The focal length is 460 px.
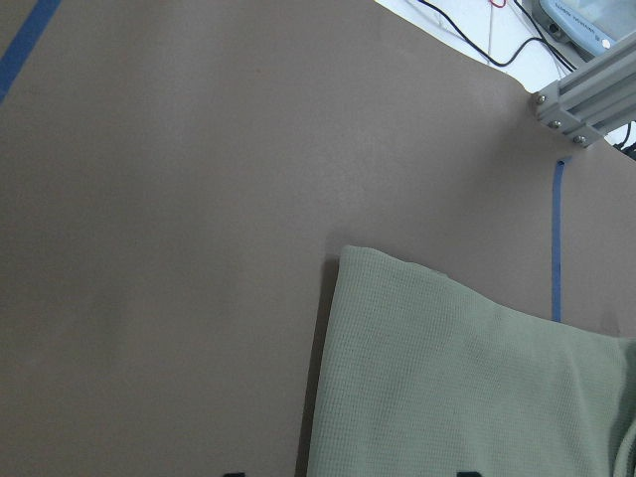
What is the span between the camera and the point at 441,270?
0.328 metres

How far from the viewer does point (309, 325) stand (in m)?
0.270

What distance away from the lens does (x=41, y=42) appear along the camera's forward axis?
24.7 cm

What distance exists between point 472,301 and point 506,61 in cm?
43.6

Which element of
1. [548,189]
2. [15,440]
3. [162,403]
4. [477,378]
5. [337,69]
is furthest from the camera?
[548,189]

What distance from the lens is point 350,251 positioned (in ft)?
0.943

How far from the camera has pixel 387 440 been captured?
0.875 feet

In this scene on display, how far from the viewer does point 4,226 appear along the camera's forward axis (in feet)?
0.707

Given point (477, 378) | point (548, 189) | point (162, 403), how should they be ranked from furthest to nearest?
point (548, 189)
point (477, 378)
point (162, 403)

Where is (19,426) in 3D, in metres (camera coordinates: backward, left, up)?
(-0.197, 0.128, -0.080)

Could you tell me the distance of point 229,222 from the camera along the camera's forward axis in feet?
0.871

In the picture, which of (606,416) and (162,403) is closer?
(162,403)

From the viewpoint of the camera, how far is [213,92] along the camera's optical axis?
28.4cm

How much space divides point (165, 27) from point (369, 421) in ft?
0.871

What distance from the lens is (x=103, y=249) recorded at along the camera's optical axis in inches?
9.12

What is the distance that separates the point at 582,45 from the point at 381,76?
0.491 meters

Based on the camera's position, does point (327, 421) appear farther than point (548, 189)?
No

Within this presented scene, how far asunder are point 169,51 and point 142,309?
157 mm

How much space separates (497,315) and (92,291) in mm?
262

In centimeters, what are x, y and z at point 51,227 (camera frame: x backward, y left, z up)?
(-22.4, 13.0, 0.7)

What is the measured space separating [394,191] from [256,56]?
130 millimetres

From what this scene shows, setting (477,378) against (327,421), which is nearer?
(327,421)

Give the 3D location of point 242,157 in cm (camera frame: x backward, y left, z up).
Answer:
(-28.1, 4.6, 5.1)
